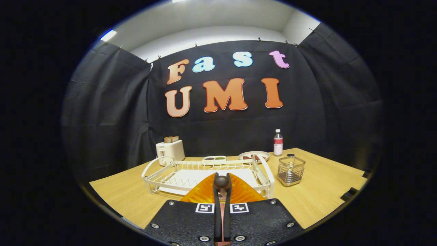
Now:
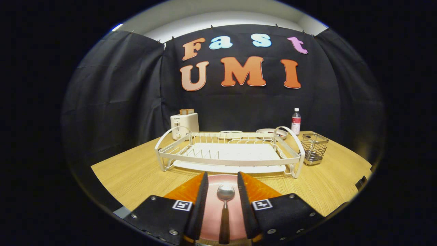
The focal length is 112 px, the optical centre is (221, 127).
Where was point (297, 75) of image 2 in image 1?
[278, 93]
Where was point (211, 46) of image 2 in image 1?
[194, 69]
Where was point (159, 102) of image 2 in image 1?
[147, 127]
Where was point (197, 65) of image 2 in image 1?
[181, 90]
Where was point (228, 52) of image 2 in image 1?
[210, 75]
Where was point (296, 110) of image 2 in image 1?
[277, 131]
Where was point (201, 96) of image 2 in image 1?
[185, 122]
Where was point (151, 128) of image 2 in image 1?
[140, 152]
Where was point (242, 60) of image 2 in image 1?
[223, 83]
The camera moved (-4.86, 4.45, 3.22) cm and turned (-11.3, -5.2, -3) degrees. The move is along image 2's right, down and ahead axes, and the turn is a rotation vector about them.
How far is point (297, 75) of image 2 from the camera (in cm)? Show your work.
Same point in image 1: (278, 93)
Lens distortion: too large to triangulate
Estimated depth: about 64.4 cm
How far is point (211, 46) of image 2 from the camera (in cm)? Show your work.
Same point in image 1: (194, 69)
Lens distortion: too large to triangulate
Estimated depth: about 74.7 cm
